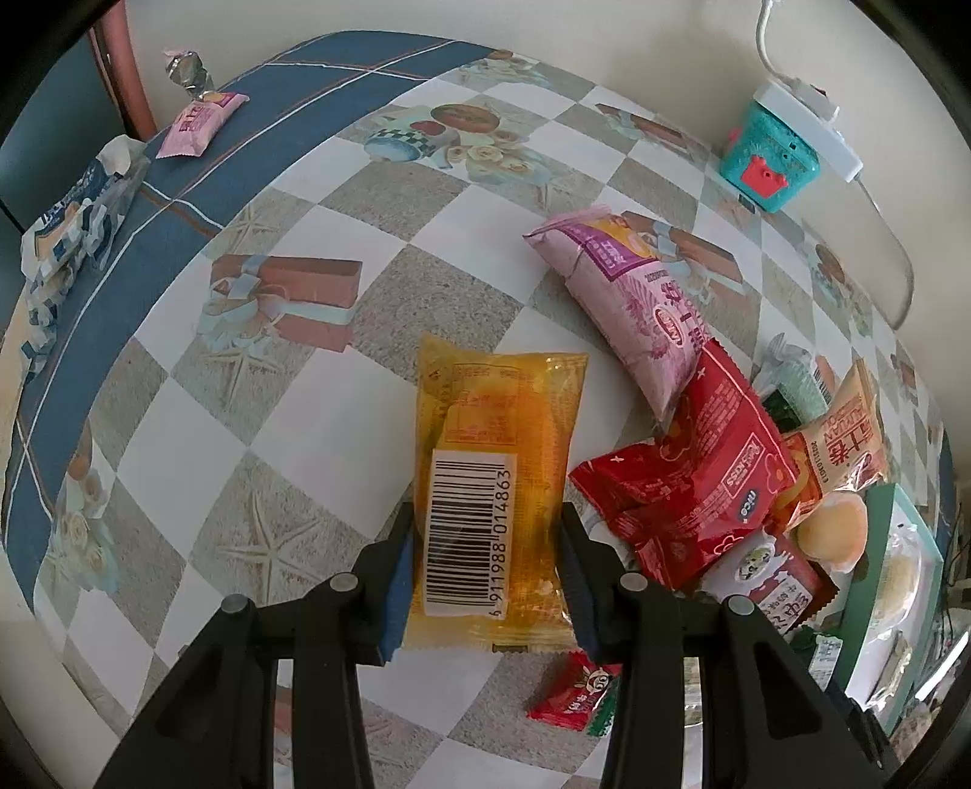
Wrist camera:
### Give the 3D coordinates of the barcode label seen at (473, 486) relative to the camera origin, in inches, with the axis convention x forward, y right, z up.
[4.0, -0.1, -0.8]

